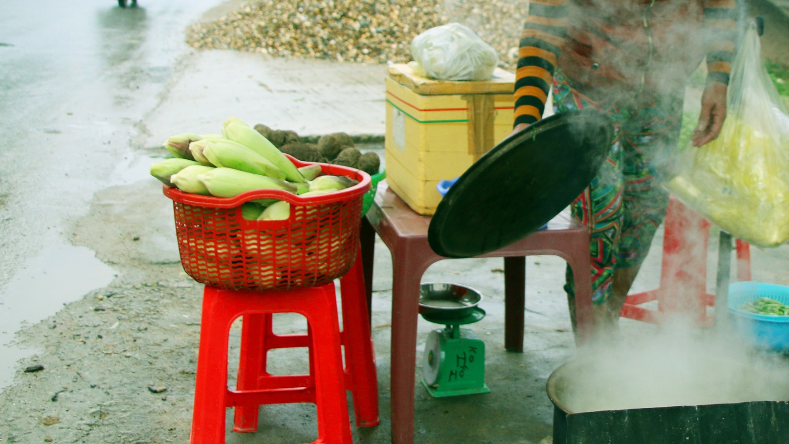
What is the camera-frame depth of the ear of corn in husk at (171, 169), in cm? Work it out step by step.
Edge pixels: (163, 183), (194, 160)
Real size across the view ≈ 8.8 cm
Size in the image = √((194 − 163)² + (183 − 160)²) = 39 px
Focal length ≈ 800 px
Depth = focal length × real size / size in the image = 800 × 8.8 / 39 = 180.5 cm
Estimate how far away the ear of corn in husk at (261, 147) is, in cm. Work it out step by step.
Edge pixels: (224, 124), (304, 179)
Real size across the view ≈ 24.1 cm
Size in the image = √((304 − 224)² + (179 − 124)²) = 97 px
Depth = focal length × real size / size in the image = 800 × 24.1 / 97 = 198.8 cm
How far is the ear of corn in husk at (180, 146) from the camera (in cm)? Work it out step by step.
Edge pixels: (166, 140), (198, 140)
Real size across the view ≈ 8.0 cm
Size in the image = 198 − 166 = 32 px
Depth = focal length × real size / size in the image = 800 × 8.0 / 32 = 200.0 cm
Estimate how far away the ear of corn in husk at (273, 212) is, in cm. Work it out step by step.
Edge pixels: (258, 217), (289, 216)
Real size across the view ≈ 6.8 cm
Size in the image = √((289 − 258)² + (217 − 216)²) = 31 px
Depth = focal length × real size / size in the image = 800 × 6.8 / 31 = 175.5 cm
